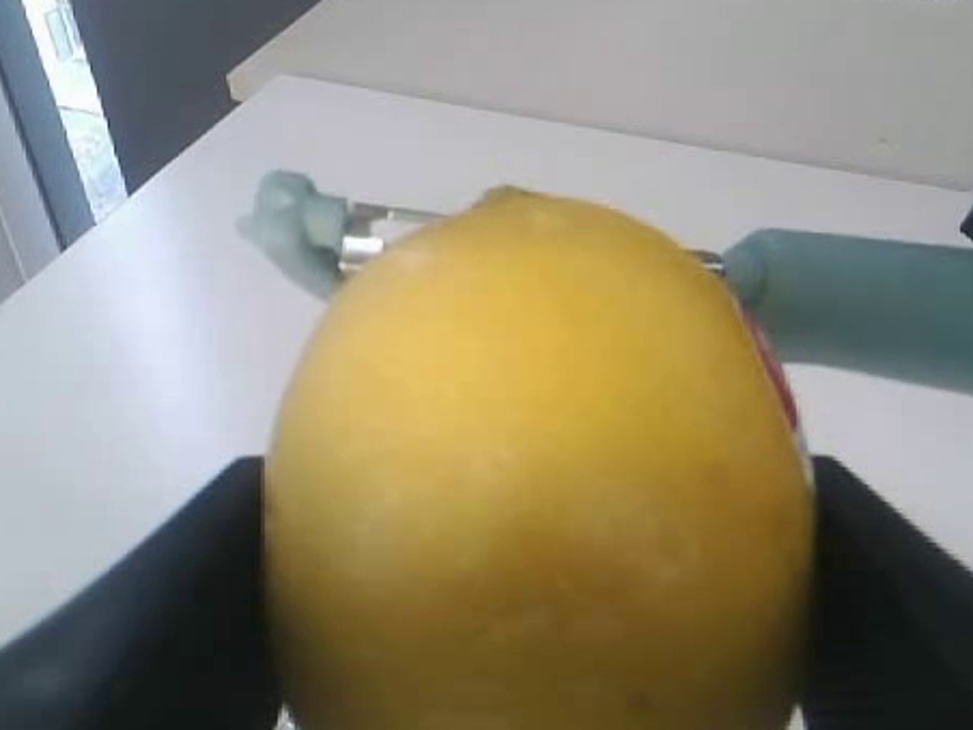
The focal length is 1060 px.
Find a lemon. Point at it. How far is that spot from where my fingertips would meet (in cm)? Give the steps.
Where the fingertips would meet: at (533, 530), depth ≈ 12.0 cm
Lemon: at (539, 509), depth ≈ 8.8 cm
Forward = object depth − fingertip depth = 8.8 − 12.0 = -3.2 cm
Right of the fingertips ≈ 0.0 cm
Down from the fingertips ≈ -1.0 cm
Total distance = √(forward² + right² + down²) = √((-3.2)² + 0.0² + (-1.0)²) = 3.4 cm
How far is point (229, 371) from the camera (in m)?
0.556
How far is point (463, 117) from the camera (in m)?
0.773
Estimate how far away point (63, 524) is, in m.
0.476
